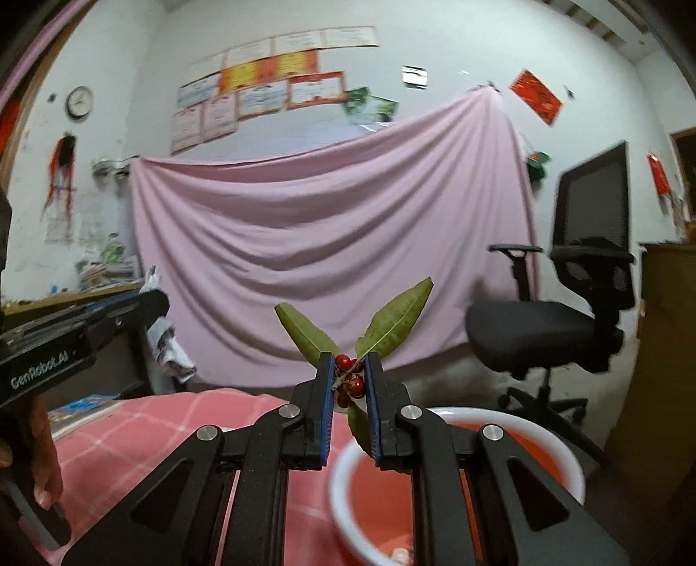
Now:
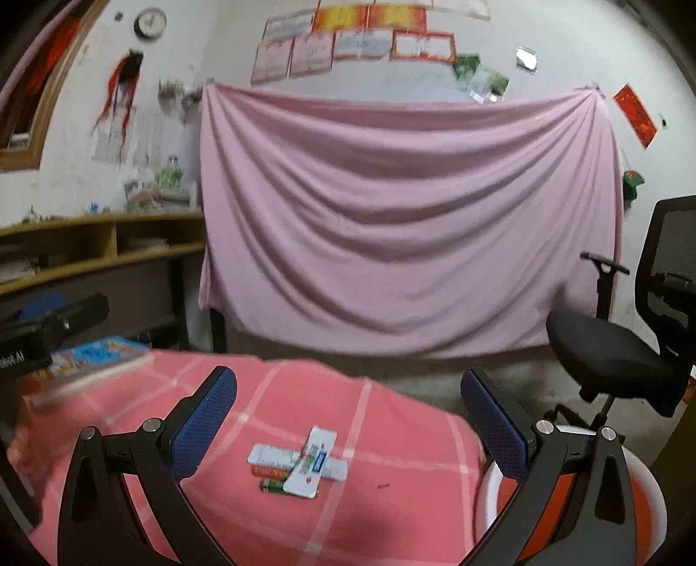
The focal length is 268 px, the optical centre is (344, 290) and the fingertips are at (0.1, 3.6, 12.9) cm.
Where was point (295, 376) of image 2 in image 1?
[213, 399]
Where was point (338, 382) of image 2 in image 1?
[243, 399]
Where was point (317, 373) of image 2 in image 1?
[229, 395]
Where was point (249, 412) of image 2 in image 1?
[185, 424]
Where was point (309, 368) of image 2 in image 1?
[224, 392]
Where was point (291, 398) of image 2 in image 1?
[210, 413]
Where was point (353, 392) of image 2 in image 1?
[252, 405]
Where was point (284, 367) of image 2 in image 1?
[206, 394]
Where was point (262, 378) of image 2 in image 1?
[191, 403]
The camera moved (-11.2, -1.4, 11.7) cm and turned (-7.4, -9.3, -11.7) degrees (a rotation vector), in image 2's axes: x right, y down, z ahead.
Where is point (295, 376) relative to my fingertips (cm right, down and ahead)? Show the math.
Match in image 1: (213, 399)
Lens distortion: too large to triangulate
Depth ≈ 28.5 cm
Right of the camera ≈ -5.5 cm
Down from the camera ≈ 9.7 cm
Offset = (right, down, depth) - fingertips = (-5.5, 9.7, 28.5) - (0.1, 3.6, 12.9) = (-5.6, 6.1, 15.6) cm
Between the fingers? no
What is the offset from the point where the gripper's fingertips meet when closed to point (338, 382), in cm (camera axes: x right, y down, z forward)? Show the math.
Match in image 1: (243, 399)
Lens distortion: too large to triangulate
Depth ≈ 28.7 cm
Right of the camera ≈ -0.7 cm
Down from the camera ≈ 10.3 cm
Offset = (right, down, depth) - fingertips = (-0.7, 10.3, 28.7) - (0.1, 3.6, 12.9) = (-0.8, 6.7, 15.8) cm
Between the fingers? no
